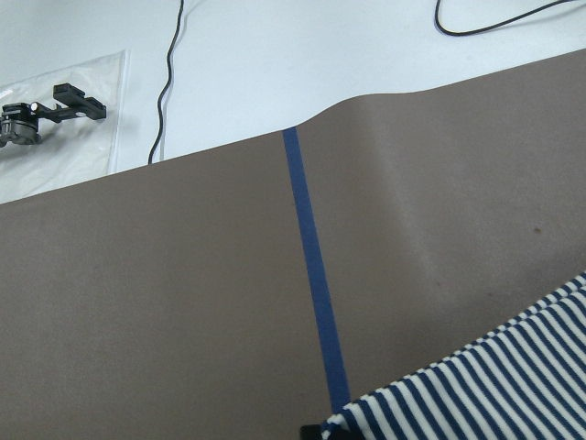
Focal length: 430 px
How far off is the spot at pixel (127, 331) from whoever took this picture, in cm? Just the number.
25.8

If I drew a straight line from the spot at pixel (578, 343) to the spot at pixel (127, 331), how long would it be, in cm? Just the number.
23.3

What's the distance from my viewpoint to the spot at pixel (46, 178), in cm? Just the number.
49.1

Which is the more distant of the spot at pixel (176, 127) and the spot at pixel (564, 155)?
spot at pixel (176, 127)

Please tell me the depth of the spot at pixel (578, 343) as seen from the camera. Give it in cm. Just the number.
17.3

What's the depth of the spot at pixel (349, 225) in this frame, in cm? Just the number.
25.5

